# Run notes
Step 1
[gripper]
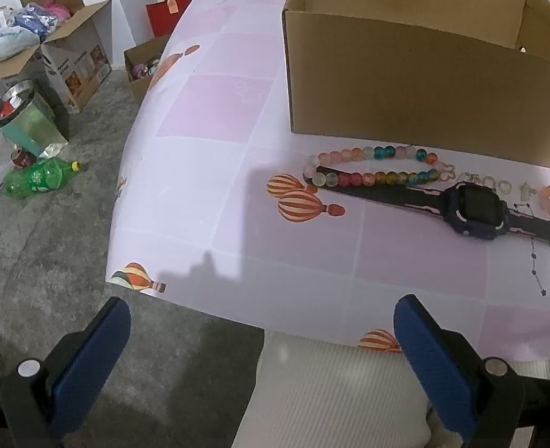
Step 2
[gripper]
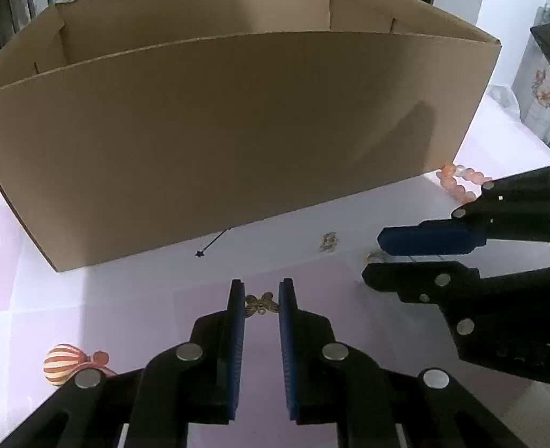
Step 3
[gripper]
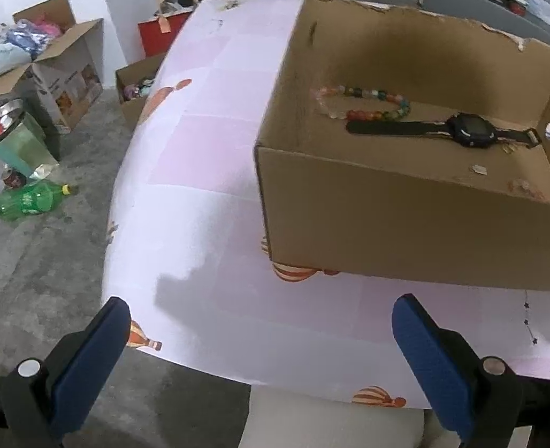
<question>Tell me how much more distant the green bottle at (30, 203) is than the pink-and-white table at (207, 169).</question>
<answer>approx. 52 cm</answer>
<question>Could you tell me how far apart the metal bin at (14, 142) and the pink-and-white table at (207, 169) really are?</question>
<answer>approx. 95 cm</answer>
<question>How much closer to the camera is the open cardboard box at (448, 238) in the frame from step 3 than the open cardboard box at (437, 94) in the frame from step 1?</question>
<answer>4 cm</answer>
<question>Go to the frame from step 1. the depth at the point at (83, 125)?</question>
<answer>approx. 104 cm</answer>
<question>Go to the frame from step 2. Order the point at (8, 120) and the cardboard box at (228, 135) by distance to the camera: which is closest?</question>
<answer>the point at (8, 120)</answer>
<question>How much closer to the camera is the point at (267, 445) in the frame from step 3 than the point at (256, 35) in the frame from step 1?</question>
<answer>16 cm</answer>
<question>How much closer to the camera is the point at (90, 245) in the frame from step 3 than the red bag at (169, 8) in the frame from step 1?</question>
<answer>23 cm</answer>
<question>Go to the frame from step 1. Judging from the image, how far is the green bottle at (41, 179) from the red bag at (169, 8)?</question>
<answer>approx. 80 cm</answer>
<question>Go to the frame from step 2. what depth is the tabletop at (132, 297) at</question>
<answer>approx. 16 cm</answer>
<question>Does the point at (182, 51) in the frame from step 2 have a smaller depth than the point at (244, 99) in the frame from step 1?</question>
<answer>yes</answer>
